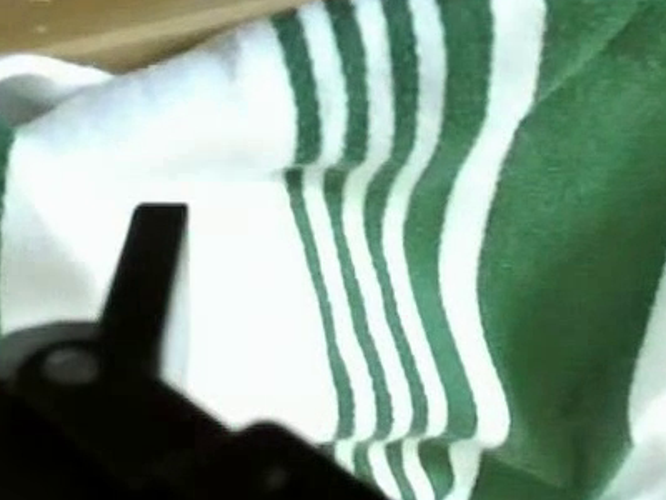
Which one is closer up, pixel column 420, row 449 or the towel at column 616, row 165? Reply in plain English.
The towel at column 616, row 165 is the nearer one.

Please tell me the depth of pixel column 653, row 269 as seen from the camera. [meters] Reply in plain English.
Pixel column 653, row 269 sits about 0.331 m away.

Is pixel column 495, row 487 in excess of 0.3 m from the lens? Reply YES or NO.
YES

Depth to pixel column 392, row 80, please. [meters] Reply in plain English.
About 0.266 m.

